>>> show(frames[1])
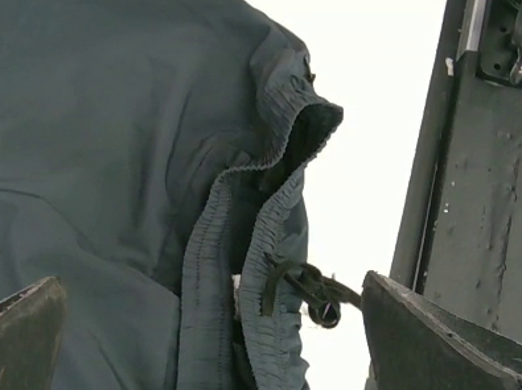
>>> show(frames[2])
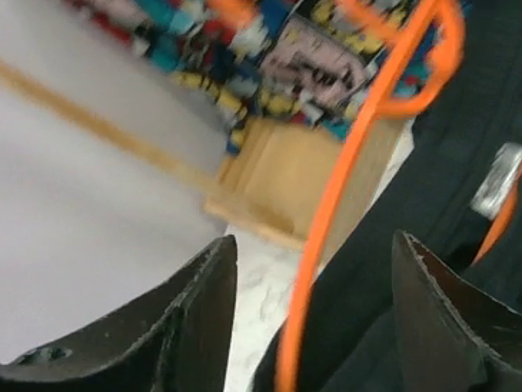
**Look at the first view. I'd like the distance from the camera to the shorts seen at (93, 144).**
~40.6 cm

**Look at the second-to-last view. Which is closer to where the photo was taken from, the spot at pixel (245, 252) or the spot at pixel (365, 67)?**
the spot at pixel (245, 252)

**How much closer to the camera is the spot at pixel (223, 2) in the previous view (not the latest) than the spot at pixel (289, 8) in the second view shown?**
20.7 cm

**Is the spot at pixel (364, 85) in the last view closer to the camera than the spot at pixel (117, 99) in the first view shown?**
no

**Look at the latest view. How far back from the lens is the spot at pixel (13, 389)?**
~4.5 cm

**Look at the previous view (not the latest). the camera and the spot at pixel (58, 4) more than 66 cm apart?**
no

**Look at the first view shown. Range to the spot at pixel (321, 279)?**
~38.8 cm

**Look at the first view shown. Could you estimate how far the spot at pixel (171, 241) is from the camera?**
~39.5 cm

